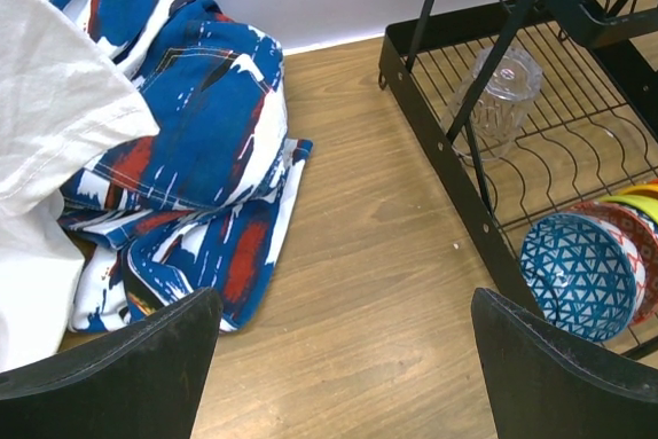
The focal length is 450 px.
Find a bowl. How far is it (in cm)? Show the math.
Pixel: (576, 267)
Edge pixels: (550, 216), (610, 337)
Size in the image = √((610 - 550)² + (337 - 216)²) = 135 px
Real size ≈ 11.5 cm
Depth = focal length · real size / size in the image = 450 · 11.5 / 135 = 38.3 cm
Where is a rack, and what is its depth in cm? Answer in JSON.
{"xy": [606, 128], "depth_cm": 52.8}
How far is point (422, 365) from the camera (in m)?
0.418
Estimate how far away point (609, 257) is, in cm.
36.4
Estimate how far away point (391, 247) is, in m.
0.461
